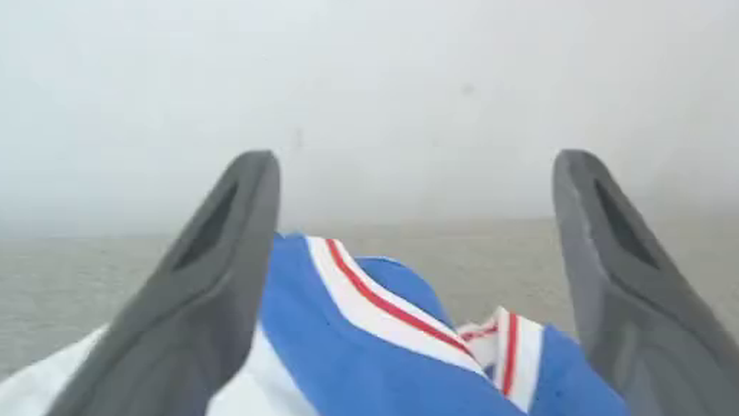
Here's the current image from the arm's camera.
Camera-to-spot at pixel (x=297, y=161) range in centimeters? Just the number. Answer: 54.3
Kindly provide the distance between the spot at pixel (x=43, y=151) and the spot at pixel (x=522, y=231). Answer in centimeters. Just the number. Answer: 32.0
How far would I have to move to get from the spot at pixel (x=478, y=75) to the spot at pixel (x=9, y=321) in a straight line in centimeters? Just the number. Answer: 34.1
